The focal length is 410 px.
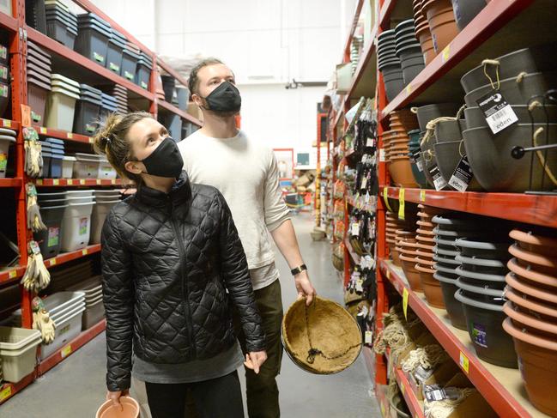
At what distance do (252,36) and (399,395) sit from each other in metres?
11.7

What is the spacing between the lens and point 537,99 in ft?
2.56

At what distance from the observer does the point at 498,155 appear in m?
0.85

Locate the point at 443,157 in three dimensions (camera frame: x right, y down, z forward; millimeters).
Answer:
(484, -151, 1206)

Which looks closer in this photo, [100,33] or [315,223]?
[100,33]

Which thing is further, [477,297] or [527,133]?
[477,297]

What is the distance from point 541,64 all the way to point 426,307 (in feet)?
2.92

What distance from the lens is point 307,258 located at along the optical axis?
6453mm

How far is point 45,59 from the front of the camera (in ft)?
9.28

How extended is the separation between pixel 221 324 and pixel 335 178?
4.86m

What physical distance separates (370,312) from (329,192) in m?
4.45

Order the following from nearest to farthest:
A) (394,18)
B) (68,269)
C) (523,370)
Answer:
(523,370) → (394,18) → (68,269)

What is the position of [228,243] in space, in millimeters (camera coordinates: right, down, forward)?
(-174, 120, 1438)

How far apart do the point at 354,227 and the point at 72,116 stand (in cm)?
239

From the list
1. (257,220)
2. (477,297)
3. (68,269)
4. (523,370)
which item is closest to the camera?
(523,370)

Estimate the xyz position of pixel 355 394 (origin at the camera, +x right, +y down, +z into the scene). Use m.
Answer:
(0.47, 1.14, 2.53)

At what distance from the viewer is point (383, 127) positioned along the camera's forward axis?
7.69 feet

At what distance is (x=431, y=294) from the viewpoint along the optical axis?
1475 millimetres

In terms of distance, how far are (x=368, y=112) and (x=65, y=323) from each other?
2.64 meters

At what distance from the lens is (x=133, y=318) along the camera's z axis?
1.41 meters

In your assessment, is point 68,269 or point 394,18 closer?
point 394,18

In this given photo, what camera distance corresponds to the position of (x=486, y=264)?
0.99 meters

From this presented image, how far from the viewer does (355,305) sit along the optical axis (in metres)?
3.53
